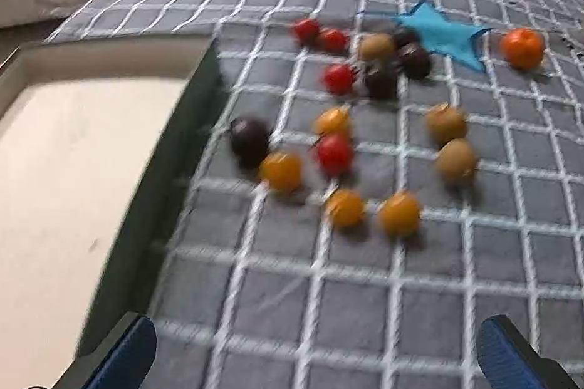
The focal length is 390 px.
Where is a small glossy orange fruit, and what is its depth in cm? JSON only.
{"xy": [280, 171], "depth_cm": 20.6}
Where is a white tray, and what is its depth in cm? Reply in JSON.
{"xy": [2, 171], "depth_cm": 21.7}
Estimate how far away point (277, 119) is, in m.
0.248
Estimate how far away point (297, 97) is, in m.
0.260
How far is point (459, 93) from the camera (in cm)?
27.0
